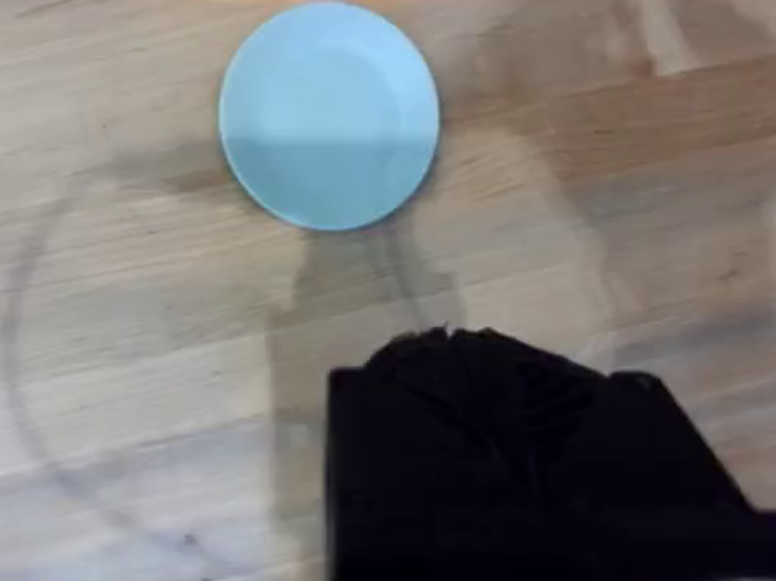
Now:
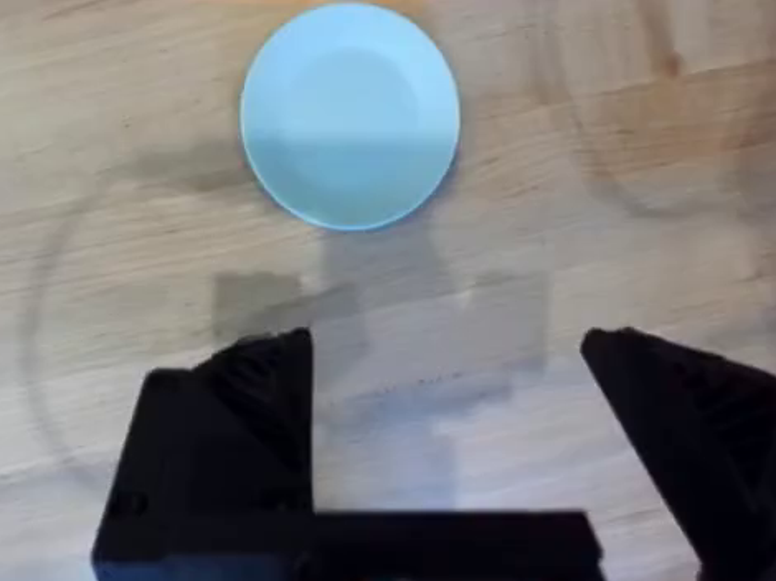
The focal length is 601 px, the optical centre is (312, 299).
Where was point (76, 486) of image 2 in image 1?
[61, 491]
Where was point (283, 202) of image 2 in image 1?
[264, 202]
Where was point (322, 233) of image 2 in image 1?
[304, 233]
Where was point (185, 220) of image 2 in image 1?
[165, 221]
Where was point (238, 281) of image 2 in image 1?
[219, 282]
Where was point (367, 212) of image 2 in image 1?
[348, 212]
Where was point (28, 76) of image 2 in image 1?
[3, 76]
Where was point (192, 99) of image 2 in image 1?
[171, 99]
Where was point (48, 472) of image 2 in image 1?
[28, 478]
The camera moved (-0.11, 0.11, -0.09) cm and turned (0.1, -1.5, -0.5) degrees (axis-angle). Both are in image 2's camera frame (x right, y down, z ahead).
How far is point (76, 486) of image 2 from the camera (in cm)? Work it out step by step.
Match in image 1: (61, 491)
Lens distortion: small
With the camera's turn undone = (61, 491) rotated by (-0.1, 1.5, 0.5) degrees = (78, 488)
Disparity in x = 78 - 76 = 2 px, too small to triangulate
Depth by eye ~ 33.9 cm
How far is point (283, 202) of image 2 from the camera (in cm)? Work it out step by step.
Match in image 1: (264, 202)
Lens distortion: small
With the camera's turn undone = (264, 202) rotated by (-0.1, 1.5, 0.5) degrees = (281, 203)
Disparity in x = 281 - 283 = -2 px, too small to triangulate
Depth by eye ~ 31.6 cm
